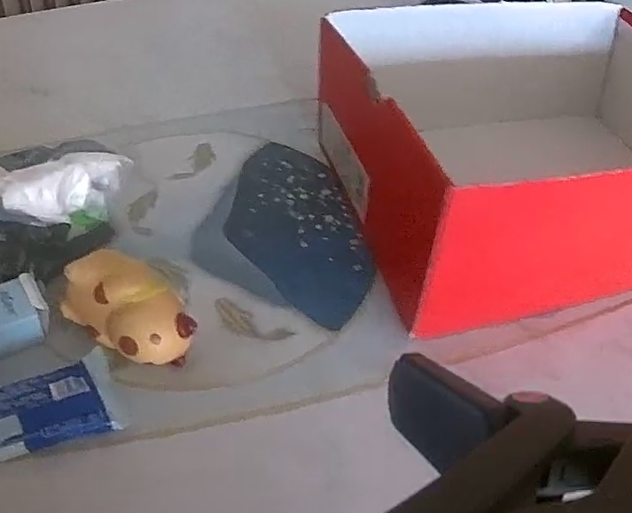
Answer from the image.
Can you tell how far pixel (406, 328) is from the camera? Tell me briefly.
It's 38.5 centimeters away.
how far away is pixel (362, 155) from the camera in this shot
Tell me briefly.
It's about 41.9 centimeters away.
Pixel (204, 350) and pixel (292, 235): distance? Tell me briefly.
Close to 11.1 centimeters.
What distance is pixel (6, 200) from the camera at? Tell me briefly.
I'd say 33.5 centimeters.
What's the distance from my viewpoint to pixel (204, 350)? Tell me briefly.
I'd estimate 36.6 centimeters.
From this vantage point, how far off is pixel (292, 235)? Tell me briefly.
Roughly 44.2 centimeters.
